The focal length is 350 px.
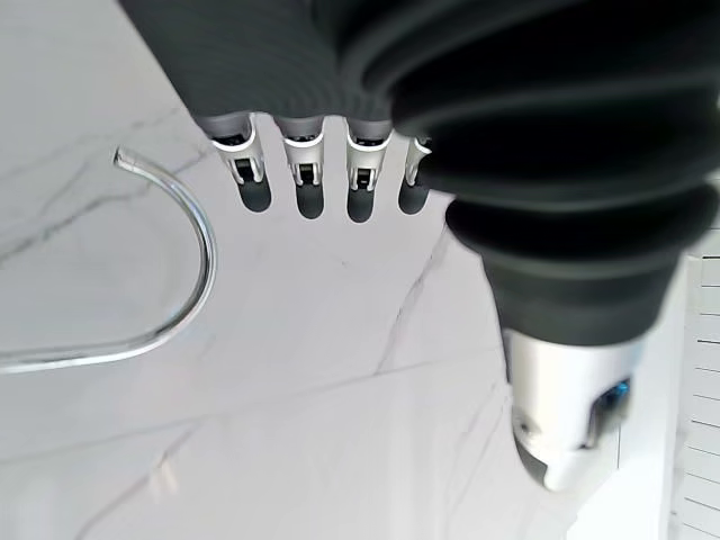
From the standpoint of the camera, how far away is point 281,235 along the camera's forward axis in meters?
0.587

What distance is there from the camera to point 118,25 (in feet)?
1.476

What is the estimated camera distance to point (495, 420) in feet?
3.342

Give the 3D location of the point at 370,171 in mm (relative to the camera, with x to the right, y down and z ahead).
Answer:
(2, -51, 151)

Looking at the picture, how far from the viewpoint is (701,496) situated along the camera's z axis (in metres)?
1.879

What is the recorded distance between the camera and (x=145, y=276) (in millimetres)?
478

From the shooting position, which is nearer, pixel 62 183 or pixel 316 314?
pixel 62 183

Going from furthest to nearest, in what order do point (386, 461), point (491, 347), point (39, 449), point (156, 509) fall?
point (491, 347), point (386, 461), point (156, 509), point (39, 449)

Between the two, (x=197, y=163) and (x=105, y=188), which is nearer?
(x=105, y=188)

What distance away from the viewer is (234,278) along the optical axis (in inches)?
21.48

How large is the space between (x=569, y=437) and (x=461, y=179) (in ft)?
0.278

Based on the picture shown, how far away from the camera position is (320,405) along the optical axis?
0.645 metres

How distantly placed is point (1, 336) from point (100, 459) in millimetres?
190

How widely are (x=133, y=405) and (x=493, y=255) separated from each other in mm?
554

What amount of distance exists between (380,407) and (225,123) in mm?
703

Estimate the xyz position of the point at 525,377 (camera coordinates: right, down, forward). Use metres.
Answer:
(0.039, 0.021, 0.085)

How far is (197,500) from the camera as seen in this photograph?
0.527 m

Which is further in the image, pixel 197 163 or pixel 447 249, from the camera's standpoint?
pixel 447 249

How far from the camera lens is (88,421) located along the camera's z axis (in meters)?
0.444

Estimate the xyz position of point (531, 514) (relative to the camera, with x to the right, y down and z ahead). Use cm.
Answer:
(56.3, 76.5, 118.8)

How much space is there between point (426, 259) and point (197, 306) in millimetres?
517

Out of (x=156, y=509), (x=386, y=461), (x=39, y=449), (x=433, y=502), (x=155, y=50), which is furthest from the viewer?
(x=433, y=502)

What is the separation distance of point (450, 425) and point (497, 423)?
0.227 meters
